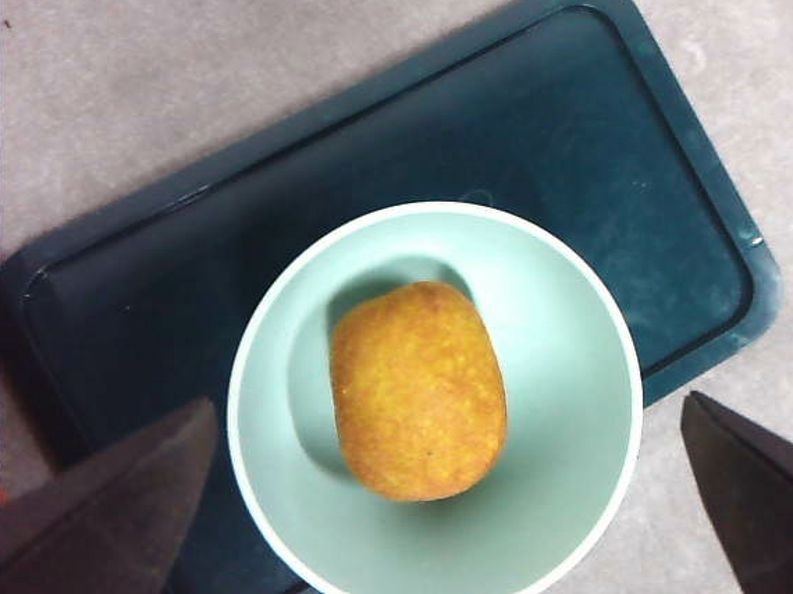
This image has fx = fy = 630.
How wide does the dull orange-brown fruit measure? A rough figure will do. 56 millimetres.
